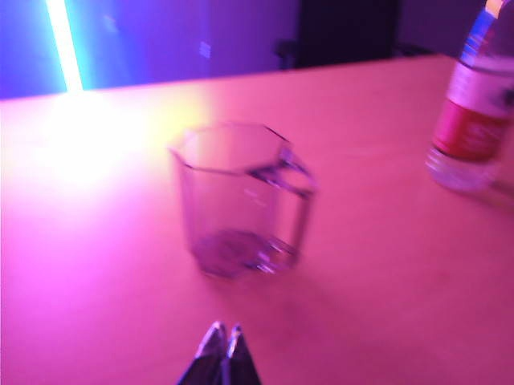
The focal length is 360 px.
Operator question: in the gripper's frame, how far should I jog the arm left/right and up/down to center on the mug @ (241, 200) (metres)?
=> 0.007 to the left, 0.040 down
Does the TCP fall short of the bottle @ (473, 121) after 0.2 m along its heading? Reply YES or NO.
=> YES
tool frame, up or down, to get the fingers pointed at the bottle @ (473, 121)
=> down
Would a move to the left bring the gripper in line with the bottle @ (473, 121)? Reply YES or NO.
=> NO
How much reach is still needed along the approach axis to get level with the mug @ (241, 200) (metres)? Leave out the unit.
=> 0.142
